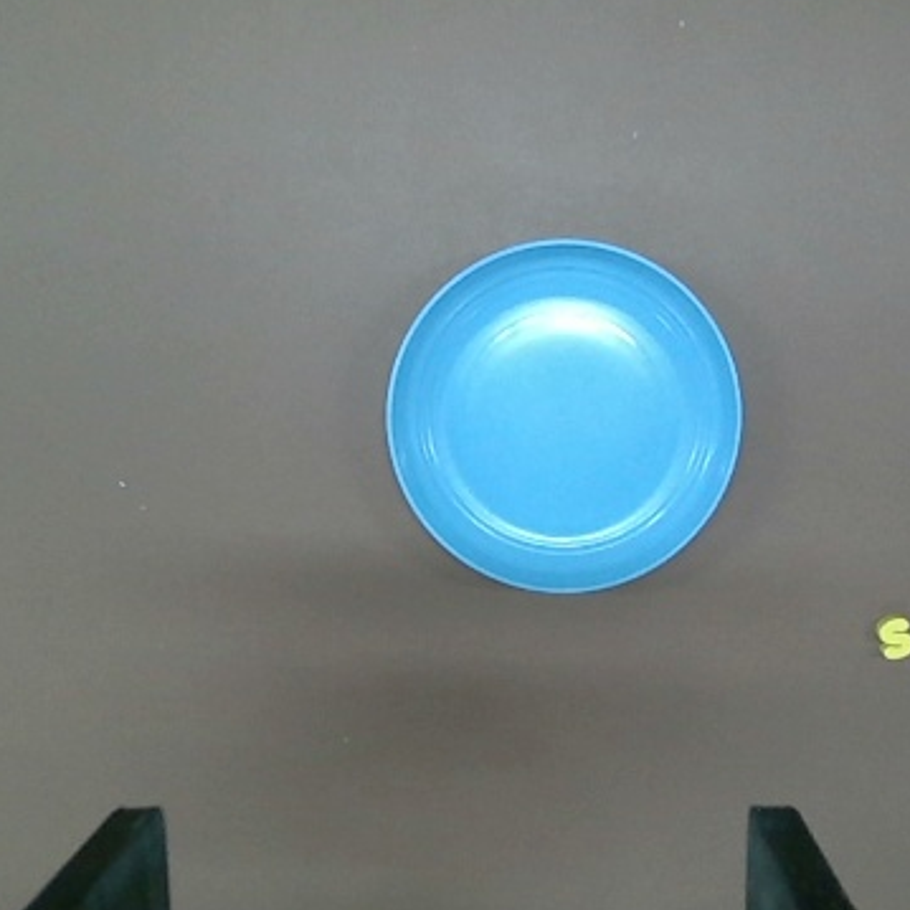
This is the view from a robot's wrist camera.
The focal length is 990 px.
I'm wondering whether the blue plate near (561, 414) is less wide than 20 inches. Yes.
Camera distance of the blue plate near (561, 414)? 565 millimetres.
